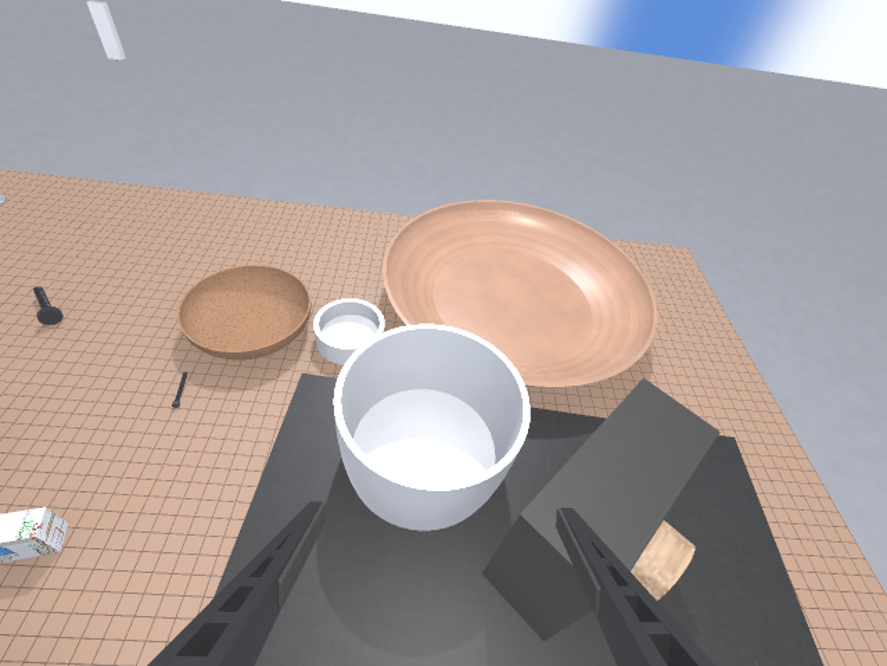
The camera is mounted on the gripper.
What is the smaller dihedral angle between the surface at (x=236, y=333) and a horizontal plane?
0 degrees

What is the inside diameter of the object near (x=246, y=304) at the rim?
9.0 centimetres

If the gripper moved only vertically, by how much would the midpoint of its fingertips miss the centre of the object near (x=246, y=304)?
23.1 centimetres

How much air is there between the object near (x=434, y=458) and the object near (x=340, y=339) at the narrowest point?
3.6 centimetres

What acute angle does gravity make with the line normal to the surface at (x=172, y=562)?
0 degrees

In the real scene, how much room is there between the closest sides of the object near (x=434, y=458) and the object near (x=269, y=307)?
7.3 centimetres

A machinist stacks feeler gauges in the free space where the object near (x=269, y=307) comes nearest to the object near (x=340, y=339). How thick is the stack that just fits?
0.4 centimetres

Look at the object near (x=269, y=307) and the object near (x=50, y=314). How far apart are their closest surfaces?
8.7 centimetres

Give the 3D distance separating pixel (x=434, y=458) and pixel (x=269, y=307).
18.7 centimetres

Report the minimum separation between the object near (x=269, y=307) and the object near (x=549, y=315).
5.7 centimetres

